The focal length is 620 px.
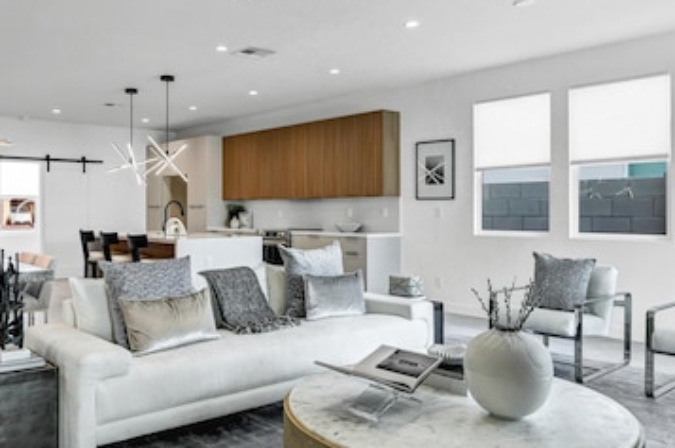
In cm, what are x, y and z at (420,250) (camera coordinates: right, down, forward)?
(100, 33, 767)

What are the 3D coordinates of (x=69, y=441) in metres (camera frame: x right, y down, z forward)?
(-1.23, 0.99, 2.72)

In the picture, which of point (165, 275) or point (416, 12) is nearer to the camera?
point (165, 275)

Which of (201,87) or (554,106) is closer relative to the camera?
(554,106)

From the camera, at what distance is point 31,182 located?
32.8ft

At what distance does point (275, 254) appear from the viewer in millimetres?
8407

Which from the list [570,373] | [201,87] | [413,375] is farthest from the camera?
[201,87]

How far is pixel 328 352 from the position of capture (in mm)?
3736

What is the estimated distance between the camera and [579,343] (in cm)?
450

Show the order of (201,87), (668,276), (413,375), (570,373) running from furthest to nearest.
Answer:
(201,87)
(668,276)
(570,373)
(413,375)

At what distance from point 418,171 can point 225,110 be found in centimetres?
339

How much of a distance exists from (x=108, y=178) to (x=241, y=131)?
267 cm

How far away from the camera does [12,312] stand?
306 centimetres

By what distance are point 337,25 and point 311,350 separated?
9.46 feet

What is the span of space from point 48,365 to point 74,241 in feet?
27.3

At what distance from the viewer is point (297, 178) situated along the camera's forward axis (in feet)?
29.1

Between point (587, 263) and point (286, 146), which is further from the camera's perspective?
point (286, 146)

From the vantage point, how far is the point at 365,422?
2.41 metres

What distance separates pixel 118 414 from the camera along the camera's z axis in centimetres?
281

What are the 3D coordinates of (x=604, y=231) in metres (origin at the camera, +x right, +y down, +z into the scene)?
(2.58, 0.08, 6.25)

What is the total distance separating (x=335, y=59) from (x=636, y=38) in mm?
2772

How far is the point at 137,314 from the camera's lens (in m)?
3.18

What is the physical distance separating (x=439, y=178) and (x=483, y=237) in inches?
35.7
